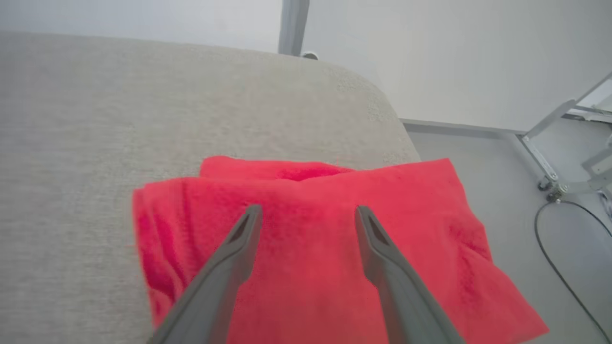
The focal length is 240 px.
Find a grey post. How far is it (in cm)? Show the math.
Pixel: (292, 24)
Opposite edges: (280, 26), (305, 28)
Apparent size = sqrt((305 - 280)**2 + (28 - 26)**2) = 25 px
True size ~ 4.6 cm
Distance from the camera = focal length * true size / apparent size = 240 * 4.6 / 25 = 44.2 cm
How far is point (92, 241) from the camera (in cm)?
13.3
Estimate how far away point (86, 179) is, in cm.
15.2
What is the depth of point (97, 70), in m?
0.222
